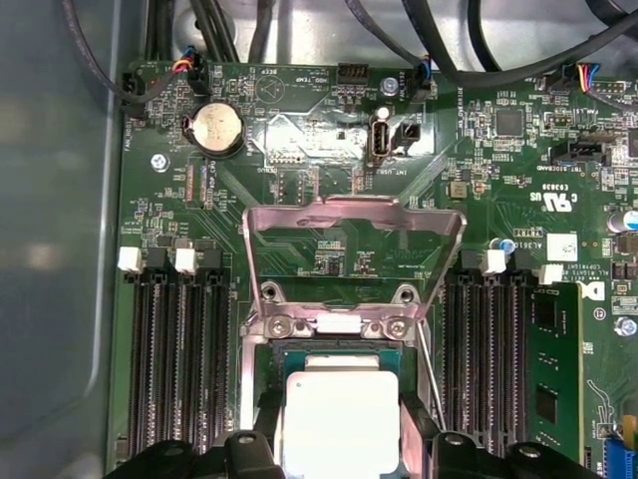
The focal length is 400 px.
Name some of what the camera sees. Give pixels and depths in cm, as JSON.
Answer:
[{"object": "open motherboard socket", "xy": [261, 344], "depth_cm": 15.8}, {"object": "cpu", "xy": [341, 404], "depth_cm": 14.4}]

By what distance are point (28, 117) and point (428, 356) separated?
6.23 inches

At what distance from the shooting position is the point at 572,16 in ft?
0.608

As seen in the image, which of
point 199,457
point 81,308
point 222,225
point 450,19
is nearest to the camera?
point 199,457

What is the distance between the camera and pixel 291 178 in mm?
164

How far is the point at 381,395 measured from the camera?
144 millimetres

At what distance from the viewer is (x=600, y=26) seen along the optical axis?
0.185 m

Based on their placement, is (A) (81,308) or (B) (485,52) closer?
(A) (81,308)

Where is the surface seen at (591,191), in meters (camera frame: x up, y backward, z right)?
(0.022, -0.167, 0.117)

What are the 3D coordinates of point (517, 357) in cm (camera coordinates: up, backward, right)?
(-4.5, -15.6, 8.0)

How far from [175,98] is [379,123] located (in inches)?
3.35

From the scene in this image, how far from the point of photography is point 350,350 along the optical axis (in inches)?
6.06

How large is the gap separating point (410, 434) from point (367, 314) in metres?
0.045

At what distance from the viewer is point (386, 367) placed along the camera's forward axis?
0.504ft

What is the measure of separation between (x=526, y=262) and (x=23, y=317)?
0.545 feet

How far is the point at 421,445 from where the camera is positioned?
0.116m

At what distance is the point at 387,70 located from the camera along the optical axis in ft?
0.551

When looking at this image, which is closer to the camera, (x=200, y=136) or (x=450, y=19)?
(x=200, y=136)
